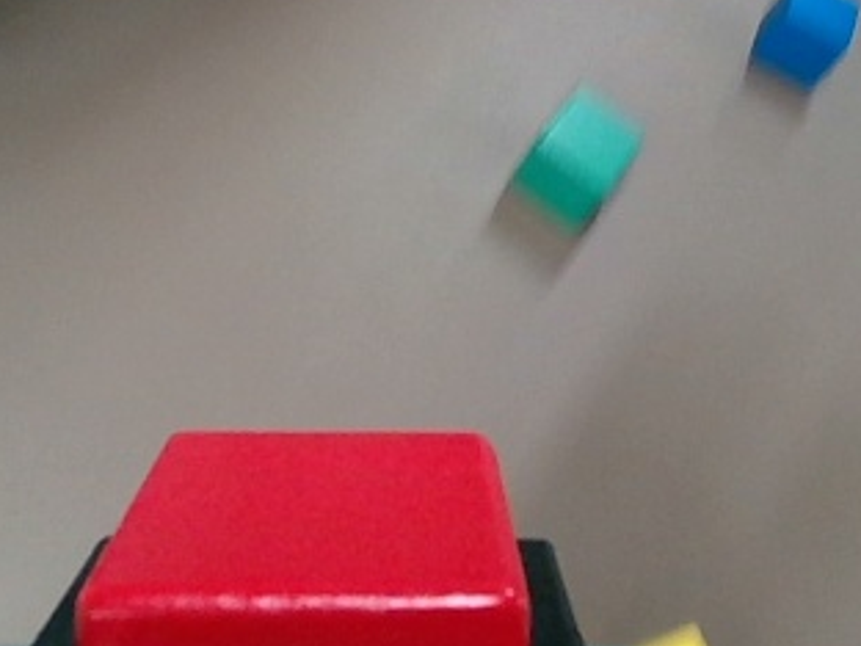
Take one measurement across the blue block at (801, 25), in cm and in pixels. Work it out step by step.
True size ≈ 5.4 cm
Edges: (771, 10), (845, 47)
Apparent size = √((845 − 771)² + (47 − 10)²) = 83 px
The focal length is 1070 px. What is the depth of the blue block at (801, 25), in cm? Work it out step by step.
Distance = focal length × true size ÷ apparent size = 1070 × 5.4 ÷ 83 = 69.6 cm
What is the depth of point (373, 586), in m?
0.113
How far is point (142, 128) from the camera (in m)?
0.581
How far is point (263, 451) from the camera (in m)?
0.147
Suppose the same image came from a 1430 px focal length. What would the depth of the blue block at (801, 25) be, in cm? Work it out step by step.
Distance = focal length × true size ÷ apparent size = 1430 × 5.4 ÷ 83 = 93.0 cm
